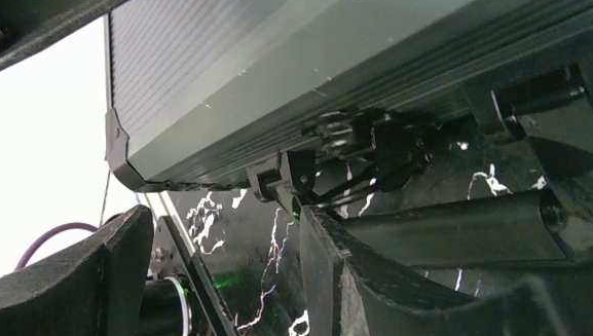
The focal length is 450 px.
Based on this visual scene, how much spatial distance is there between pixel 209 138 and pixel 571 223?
119 mm

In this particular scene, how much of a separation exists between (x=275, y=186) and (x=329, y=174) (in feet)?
0.150

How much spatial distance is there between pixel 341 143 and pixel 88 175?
1.840ft

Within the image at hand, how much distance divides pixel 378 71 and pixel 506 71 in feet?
0.112

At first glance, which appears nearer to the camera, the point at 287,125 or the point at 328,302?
the point at 328,302

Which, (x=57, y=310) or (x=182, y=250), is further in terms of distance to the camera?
(x=182, y=250)

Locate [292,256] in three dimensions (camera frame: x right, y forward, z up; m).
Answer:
(-0.003, 0.277, -0.054)

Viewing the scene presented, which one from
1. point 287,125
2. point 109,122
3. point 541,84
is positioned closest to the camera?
point 541,84

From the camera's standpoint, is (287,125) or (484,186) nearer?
(287,125)

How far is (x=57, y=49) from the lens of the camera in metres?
0.501

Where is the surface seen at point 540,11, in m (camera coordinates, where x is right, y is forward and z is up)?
(0.049, 0.096, 0.032)

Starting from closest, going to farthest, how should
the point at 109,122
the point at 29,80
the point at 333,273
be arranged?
the point at 333,273, the point at 109,122, the point at 29,80

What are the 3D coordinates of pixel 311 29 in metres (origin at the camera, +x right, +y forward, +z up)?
(0.004, 0.110, 0.034)

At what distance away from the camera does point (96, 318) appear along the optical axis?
90mm

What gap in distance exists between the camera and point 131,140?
0.740 feet

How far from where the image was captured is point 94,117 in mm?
572

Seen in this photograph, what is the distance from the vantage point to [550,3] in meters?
0.092

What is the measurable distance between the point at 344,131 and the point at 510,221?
2.33 inches

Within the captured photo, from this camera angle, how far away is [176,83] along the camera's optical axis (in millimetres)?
177

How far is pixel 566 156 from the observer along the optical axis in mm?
124

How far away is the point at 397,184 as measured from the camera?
0.172 m

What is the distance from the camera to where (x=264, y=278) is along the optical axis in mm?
302
